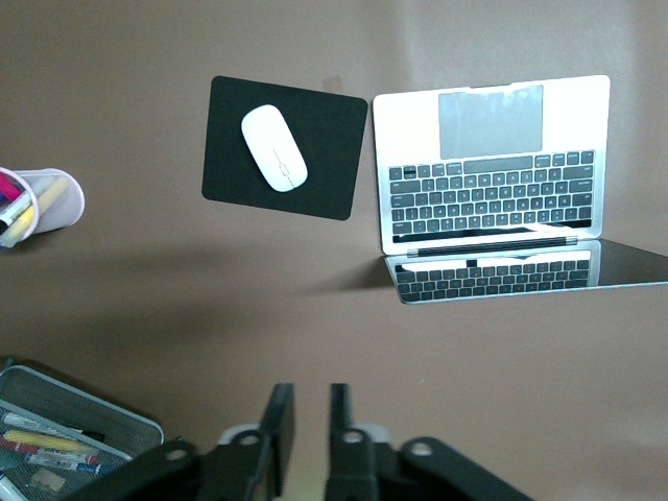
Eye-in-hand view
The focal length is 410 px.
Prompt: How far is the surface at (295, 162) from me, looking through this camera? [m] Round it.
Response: 0.53 m

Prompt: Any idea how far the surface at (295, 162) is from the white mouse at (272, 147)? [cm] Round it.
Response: 3 cm

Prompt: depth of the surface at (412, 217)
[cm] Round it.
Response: 55 cm

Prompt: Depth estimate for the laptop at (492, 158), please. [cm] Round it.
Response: 53 cm

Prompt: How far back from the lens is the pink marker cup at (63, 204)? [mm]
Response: 524 mm

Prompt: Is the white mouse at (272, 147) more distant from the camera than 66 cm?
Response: No

